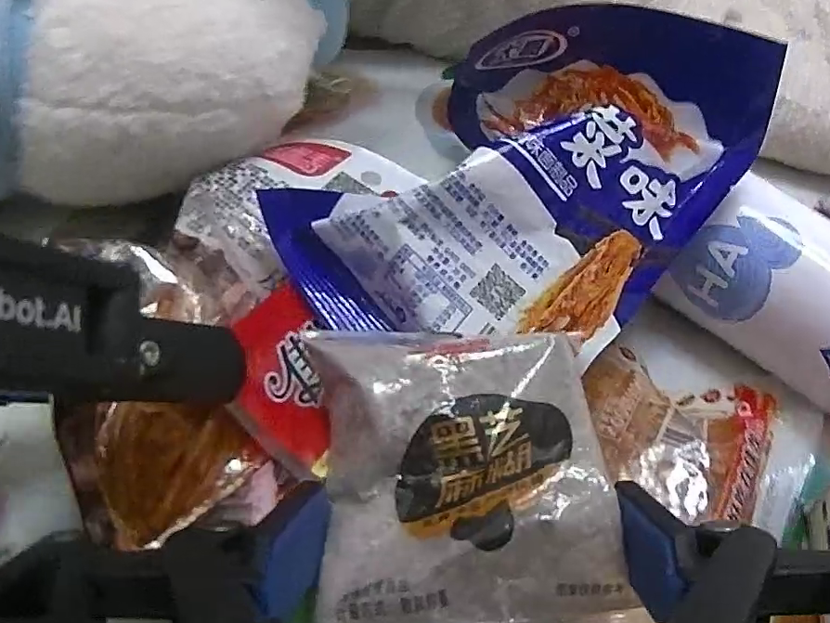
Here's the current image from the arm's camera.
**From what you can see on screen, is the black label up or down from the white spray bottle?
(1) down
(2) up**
1

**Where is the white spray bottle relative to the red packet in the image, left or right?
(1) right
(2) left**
1

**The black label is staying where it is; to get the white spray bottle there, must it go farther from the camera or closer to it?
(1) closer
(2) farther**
1

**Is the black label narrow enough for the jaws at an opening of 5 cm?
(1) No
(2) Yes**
2

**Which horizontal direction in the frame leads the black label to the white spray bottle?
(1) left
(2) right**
2

